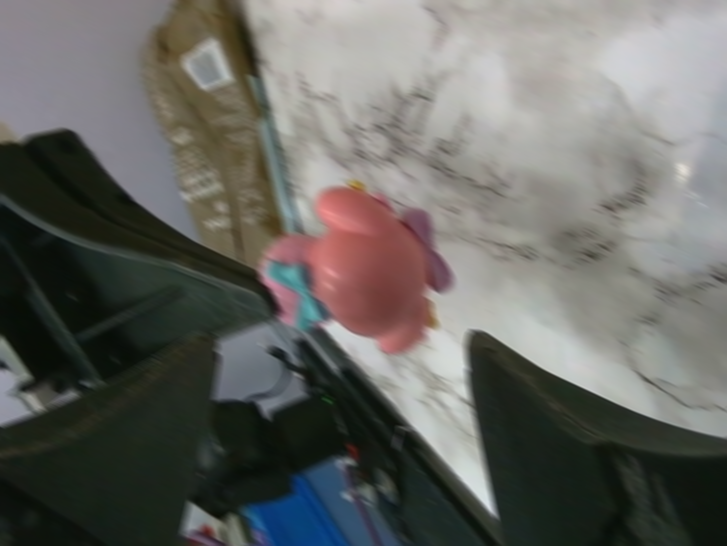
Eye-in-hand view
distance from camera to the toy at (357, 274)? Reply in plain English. The z-distance from the camera to the toy at (357, 274) is 15.1 cm.
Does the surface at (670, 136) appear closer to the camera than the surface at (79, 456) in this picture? no
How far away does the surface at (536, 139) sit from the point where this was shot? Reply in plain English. The surface at (536, 139) lies at roughly 17.3 cm from the camera.
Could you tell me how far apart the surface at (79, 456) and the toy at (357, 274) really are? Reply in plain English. In the real scene, the surface at (79, 456) and the toy at (357, 274) are separated by 9.1 cm, point to point.
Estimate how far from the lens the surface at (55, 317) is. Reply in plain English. Looking through the camera, the surface at (55, 317) is about 18.7 cm away.
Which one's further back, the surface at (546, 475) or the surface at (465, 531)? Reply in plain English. Out of the surface at (546, 475) and the surface at (465, 531), the one further from the camera is the surface at (465, 531).
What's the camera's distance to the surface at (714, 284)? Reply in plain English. The depth of the surface at (714, 284) is 13.4 cm.
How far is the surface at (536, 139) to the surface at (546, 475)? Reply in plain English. The surface at (536, 139) and the surface at (546, 475) are 12.4 cm apart.
